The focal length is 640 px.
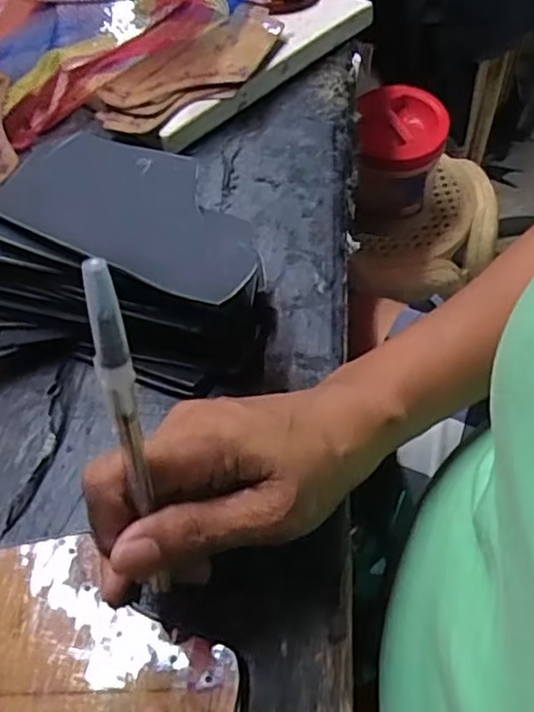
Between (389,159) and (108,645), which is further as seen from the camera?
(389,159)

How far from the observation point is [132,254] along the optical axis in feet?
0.989

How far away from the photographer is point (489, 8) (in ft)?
3.747

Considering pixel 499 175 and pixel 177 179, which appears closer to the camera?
pixel 177 179

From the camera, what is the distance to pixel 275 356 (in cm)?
35.1

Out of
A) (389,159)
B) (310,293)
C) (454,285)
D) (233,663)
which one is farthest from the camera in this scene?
(454,285)

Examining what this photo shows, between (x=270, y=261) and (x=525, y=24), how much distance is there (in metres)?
1.102

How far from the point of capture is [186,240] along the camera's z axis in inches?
12.10

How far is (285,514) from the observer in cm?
23.5

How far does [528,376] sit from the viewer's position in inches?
6.89

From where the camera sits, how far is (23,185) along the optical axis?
1.072 ft

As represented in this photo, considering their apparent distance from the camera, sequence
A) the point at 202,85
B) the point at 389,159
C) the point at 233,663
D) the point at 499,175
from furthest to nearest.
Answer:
the point at 499,175 → the point at 389,159 → the point at 202,85 → the point at 233,663

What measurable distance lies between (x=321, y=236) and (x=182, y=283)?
133 millimetres

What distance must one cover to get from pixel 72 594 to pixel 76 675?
0.031m

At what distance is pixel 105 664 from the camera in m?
0.267

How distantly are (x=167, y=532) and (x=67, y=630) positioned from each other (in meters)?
0.086

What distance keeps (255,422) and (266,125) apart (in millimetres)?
285

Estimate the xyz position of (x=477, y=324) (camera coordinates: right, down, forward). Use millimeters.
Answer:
(95, -14, 286)

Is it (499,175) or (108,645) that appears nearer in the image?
(108,645)

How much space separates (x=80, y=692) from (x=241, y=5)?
0.461 m

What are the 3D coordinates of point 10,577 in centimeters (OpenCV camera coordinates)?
(-11.0, 9.4, 28.6)

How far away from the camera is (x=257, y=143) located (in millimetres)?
444

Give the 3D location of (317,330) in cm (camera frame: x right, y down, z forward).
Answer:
(2.8, -1.5, 35.6)
